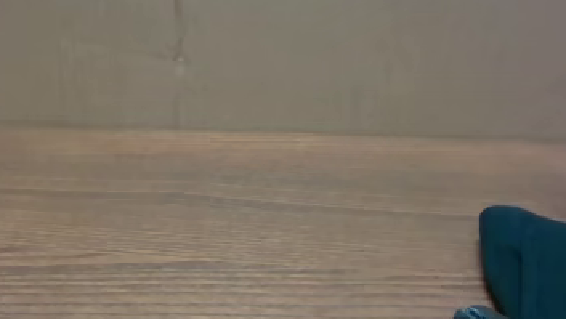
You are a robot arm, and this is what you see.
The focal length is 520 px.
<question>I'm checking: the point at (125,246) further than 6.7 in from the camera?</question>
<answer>Yes.</answer>
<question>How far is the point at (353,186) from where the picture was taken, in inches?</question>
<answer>Approximately 20.9 in.</answer>
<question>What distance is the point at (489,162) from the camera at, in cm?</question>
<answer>Approximately 59.3 cm.</answer>
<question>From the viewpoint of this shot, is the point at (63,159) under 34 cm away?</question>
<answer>No.</answer>
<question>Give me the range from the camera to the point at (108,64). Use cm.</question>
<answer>Approximately 61.2 cm.</answer>
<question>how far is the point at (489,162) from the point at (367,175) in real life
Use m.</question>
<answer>Approximately 0.139 m.</answer>
